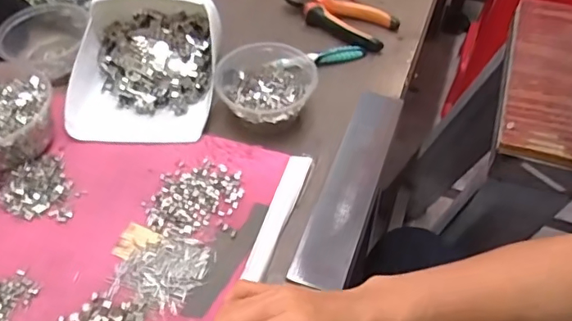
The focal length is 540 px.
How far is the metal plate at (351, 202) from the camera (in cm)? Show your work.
Edge pixels: (384, 96), (312, 288)
Actual span ≈ 20.3 cm
Apparent span = √((384 − 312)² + (288 − 96)²) = 205 px
Distance from the camera = focal length × actual span ÷ apparent span = 540 × 20.3 ÷ 205 = 53.5 cm
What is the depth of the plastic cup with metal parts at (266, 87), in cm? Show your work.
Edge pixels: (214, 81), (318, 81)
Actual span ≈ 11.4 cm
Apparent span = 318 − 214 = 104 px
Distance from the camera = focal length × actual span ÷ apparent span = 540 × 11.4 ÷ 104 = 59.2 cm
